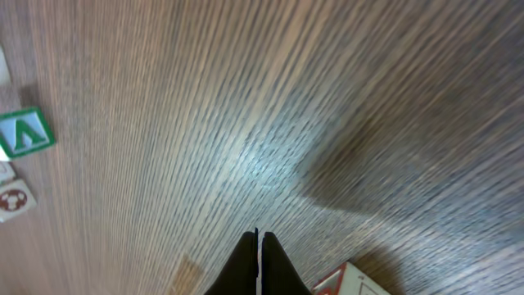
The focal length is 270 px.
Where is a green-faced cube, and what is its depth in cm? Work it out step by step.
Location: (26, 135)
Edge pixels: (15, 112), (28, 153)
Apparent size = sqrt((28 - 15)^2 + (153 - 112)^2) = 43 px
Real size: about 2.8 cm
Distance = focal length * real size / apparent size = 270 * 2.8 / 43 = 17.6 cm
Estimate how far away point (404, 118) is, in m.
0.079
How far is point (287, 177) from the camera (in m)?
0.108
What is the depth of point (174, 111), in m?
0.123
